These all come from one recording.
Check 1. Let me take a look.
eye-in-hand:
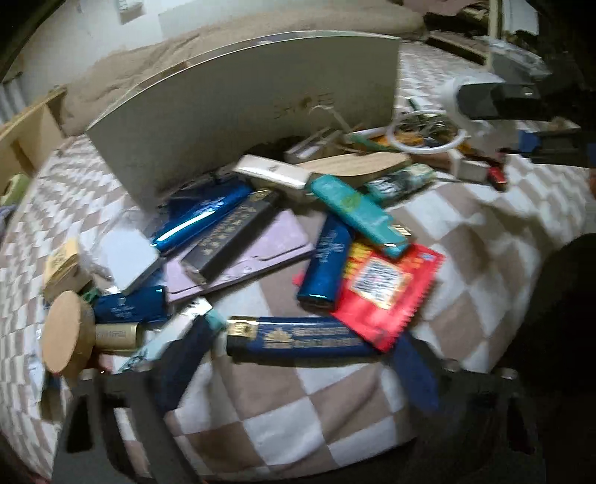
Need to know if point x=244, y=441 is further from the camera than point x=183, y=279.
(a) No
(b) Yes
(a)

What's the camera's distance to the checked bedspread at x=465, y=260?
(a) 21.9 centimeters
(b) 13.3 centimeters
(b)

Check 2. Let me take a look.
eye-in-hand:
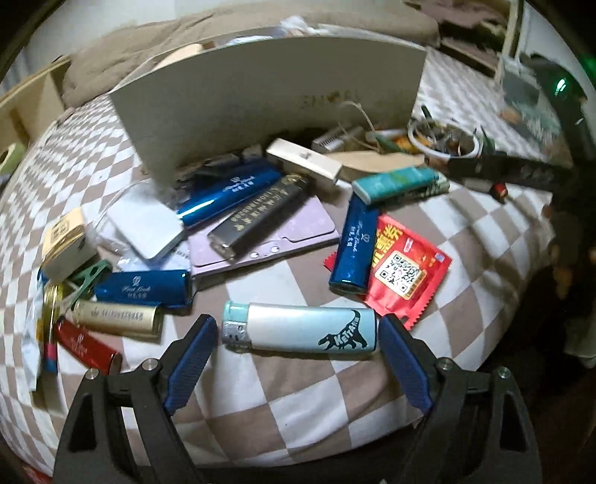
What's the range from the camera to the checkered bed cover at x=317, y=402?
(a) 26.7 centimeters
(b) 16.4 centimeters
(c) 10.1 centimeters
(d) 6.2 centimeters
(c)

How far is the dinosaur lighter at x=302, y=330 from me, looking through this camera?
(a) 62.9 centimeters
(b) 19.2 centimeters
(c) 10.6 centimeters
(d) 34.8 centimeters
(c)

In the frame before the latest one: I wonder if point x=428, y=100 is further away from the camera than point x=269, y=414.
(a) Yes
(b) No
(a)

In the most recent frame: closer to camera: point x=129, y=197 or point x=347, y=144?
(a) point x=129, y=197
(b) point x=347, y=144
(a)

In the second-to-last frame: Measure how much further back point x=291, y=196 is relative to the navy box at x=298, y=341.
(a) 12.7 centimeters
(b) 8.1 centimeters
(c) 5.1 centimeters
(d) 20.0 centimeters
(c)

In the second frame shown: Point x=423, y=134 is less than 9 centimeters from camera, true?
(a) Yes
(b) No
(b)

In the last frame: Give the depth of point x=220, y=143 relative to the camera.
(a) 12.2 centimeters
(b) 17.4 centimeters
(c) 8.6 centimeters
(b)

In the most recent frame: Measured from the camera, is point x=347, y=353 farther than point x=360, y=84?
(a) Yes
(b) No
(b)

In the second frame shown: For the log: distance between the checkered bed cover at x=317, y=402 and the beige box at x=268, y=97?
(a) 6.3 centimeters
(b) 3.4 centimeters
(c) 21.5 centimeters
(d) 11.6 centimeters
(c)

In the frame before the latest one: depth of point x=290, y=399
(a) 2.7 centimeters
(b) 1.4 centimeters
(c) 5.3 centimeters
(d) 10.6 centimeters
(d)

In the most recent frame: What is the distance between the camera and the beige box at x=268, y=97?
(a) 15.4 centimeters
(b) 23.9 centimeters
(a)

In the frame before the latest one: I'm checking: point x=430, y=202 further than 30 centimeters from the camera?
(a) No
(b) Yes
(a)

